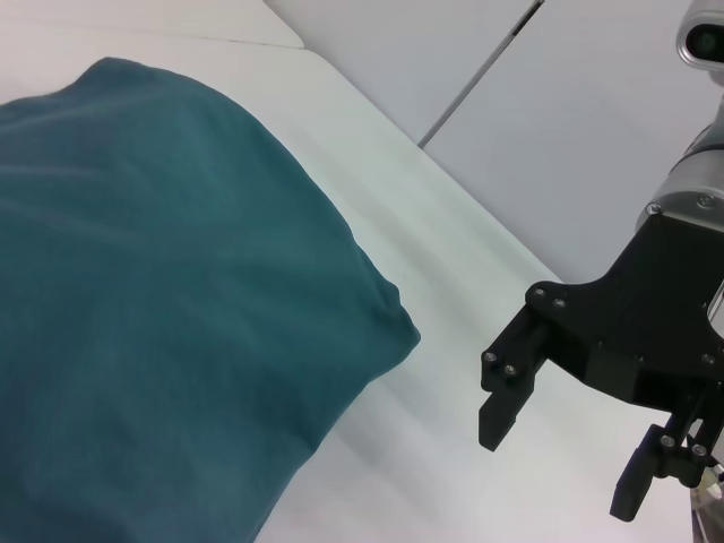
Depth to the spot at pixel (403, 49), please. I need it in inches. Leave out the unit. 31.1
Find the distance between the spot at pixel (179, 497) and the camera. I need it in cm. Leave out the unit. 22.0
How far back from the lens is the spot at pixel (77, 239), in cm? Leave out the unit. 24.5
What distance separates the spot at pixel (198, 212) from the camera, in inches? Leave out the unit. 11.8
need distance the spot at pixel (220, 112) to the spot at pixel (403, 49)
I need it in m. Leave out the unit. 0.476
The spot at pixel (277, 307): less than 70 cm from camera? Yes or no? yes
